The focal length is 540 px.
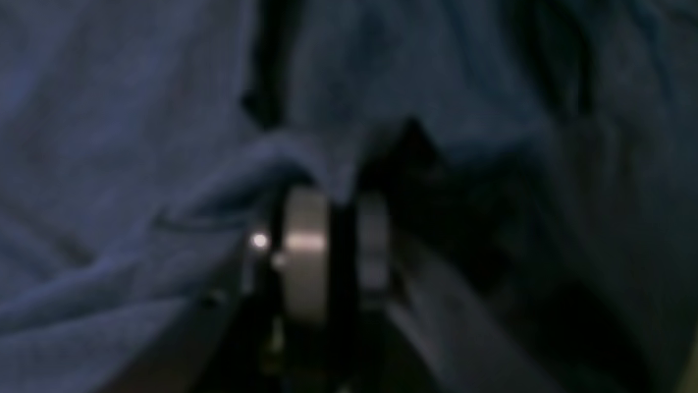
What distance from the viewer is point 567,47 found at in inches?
5.99

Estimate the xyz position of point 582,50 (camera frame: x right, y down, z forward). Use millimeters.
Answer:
(62, -38, 152)

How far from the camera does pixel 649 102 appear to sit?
0.14 metres

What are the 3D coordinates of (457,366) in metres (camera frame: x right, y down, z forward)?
(0.014, 0.022, 0.067)

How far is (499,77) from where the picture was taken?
0.503ft

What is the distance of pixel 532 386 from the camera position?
6.5 centimetres

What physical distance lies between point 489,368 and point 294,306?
0.121ft

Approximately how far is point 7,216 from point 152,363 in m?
0.15

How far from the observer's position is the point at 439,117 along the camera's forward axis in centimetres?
15.6

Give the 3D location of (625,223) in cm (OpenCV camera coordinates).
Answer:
(6.3, 0.7, 12.6)

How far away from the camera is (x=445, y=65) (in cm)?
16.4

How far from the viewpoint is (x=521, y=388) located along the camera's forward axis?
2.52 inches

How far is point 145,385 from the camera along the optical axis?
6.4 cm

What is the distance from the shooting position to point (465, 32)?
0.537 ft
